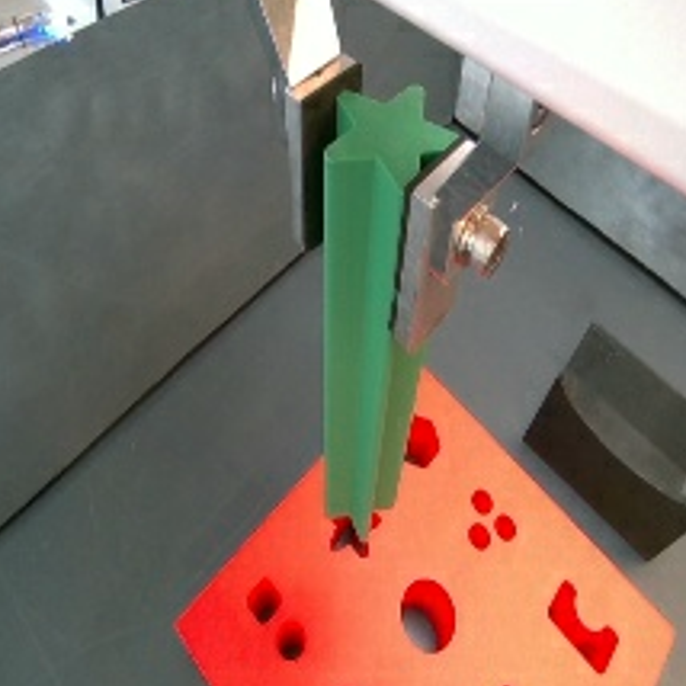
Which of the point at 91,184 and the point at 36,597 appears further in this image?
the point at 91,184

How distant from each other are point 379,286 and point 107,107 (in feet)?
1.123

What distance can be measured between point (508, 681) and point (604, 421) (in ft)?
0.723

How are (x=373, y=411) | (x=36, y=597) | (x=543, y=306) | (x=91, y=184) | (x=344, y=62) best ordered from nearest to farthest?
(x=344, y=62)
(x=373, y=411)
(x=36, y=597)
(x=91, y=184)
(x=543, y=306)

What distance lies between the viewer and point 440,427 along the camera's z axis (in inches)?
14.81

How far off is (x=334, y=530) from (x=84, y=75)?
0.319 m

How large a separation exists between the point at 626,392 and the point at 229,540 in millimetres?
352

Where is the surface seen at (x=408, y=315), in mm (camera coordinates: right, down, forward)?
(17, -5, 132)

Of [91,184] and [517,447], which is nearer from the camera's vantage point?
[91,184]

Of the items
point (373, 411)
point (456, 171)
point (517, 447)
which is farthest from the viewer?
point (517, 447)

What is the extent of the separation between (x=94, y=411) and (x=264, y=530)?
17.1 cm

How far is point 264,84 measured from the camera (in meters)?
0.477

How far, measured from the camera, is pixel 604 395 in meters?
0.452

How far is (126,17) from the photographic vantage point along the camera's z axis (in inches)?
15.81

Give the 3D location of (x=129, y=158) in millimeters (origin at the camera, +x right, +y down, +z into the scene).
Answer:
(-172, -112, 406)

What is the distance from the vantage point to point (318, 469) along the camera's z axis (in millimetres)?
353

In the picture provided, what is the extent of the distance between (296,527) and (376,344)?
0.203 meters

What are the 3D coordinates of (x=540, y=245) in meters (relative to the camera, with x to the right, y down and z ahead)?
(0.215, -0.079, 0.551)

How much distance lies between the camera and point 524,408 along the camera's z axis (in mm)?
450

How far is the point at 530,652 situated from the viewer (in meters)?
0.307

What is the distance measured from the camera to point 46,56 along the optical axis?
37.0 cm

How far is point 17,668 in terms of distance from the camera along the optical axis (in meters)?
0.323
